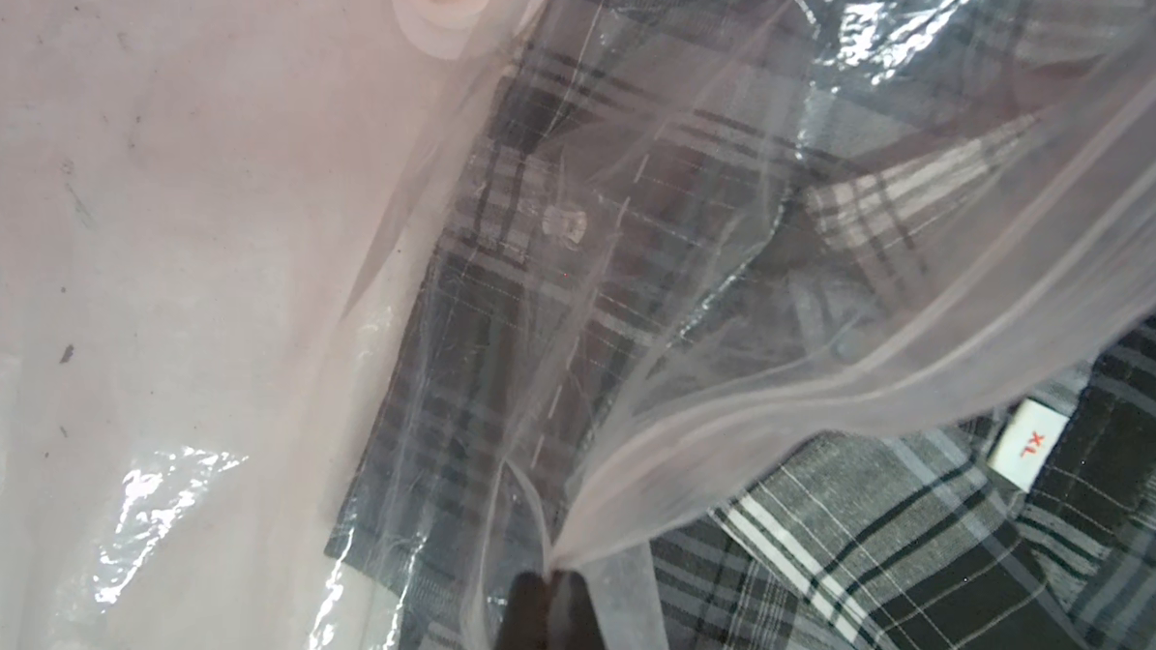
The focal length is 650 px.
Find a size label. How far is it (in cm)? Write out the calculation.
Pixel: (1035, 429)
Edges: (1006, 478), (1046, 407)
Size in the image = √((1046 − 1006)² + (478 − 407)²) = 81 px
Real size ≈ 1.8 cm
Depth = focal length × real size / size in the image = 650 × 1.8 / 81 = 14.4 cm
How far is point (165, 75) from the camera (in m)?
0.214
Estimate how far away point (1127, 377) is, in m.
0.155
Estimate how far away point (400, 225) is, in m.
0.205
